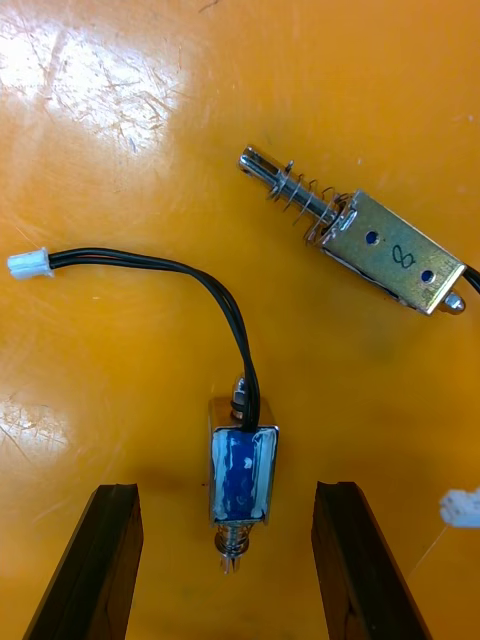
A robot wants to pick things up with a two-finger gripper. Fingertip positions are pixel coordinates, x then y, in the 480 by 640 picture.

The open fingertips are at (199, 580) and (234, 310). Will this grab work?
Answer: Yes

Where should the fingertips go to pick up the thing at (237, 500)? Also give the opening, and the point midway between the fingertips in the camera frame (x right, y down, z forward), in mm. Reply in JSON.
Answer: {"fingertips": [[168, 455], [307, 454]], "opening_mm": 38, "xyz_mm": [2, 39, 107]}

